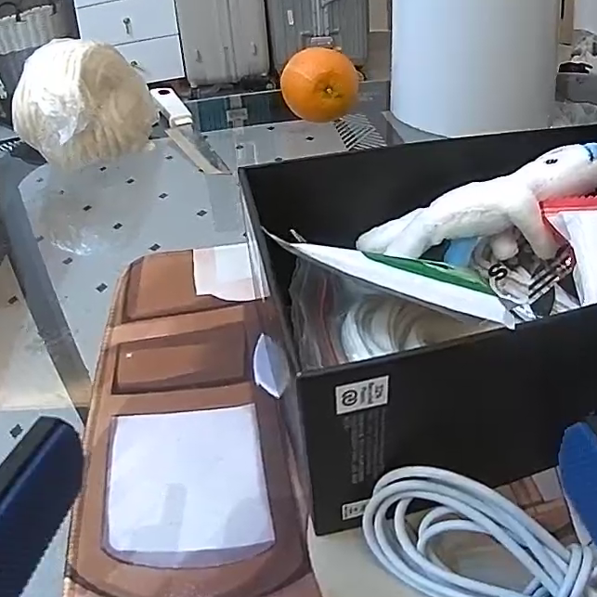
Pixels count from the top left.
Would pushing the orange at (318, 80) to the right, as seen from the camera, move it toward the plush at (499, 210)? Yes.
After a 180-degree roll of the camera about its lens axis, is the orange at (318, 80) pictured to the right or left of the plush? Right.
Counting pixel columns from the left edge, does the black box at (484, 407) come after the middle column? Yes.
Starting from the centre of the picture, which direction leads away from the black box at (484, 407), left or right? Left.
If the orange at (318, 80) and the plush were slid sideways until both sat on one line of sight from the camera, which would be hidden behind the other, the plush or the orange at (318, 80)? The orange.
